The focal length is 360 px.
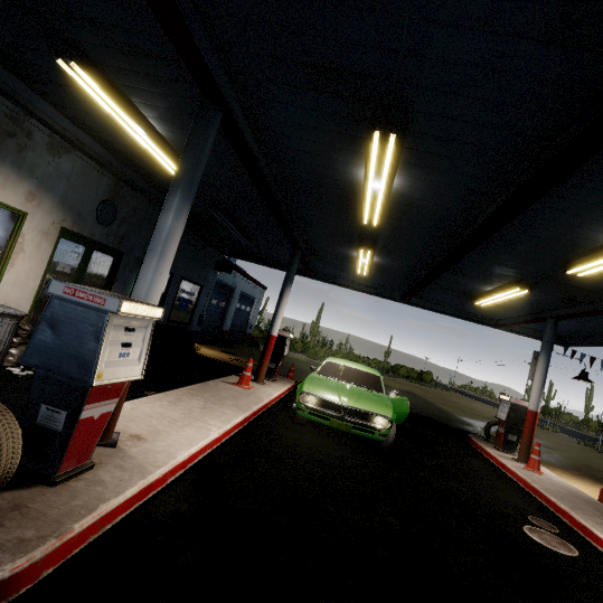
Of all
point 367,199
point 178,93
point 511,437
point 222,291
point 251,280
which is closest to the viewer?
point 178,93

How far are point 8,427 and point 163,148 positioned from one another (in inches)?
200

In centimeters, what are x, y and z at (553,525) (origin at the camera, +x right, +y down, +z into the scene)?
(411, 364, 565)

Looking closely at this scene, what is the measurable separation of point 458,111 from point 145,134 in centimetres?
475

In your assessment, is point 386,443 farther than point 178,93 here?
Yes

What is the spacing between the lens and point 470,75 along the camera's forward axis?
287cm

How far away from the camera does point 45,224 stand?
22.5 ft

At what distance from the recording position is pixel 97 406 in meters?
3.16

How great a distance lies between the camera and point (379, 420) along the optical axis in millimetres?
6692

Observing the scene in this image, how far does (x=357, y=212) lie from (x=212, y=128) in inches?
127

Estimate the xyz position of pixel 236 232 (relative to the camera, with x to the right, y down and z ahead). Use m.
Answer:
(-1.82, -1.99, 10.34)

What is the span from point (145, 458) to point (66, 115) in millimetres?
5927

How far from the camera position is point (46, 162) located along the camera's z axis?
6.52 m

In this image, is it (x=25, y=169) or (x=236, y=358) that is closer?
(x=25, y=169)

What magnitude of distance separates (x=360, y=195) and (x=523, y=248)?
9.78 feet

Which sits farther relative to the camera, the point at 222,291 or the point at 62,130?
the point at 222,291

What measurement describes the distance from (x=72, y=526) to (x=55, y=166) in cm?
642

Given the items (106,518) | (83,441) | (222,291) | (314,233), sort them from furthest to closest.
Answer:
1. (222,291)
2. (314,233)
3. (83,441)
4. (106,518)

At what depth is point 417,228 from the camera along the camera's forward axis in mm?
6516

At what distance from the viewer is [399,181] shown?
4991 millimetres

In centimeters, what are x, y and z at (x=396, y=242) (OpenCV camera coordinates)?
(208, -129, 764)

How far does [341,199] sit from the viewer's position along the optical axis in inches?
247

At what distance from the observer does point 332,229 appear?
320 inches
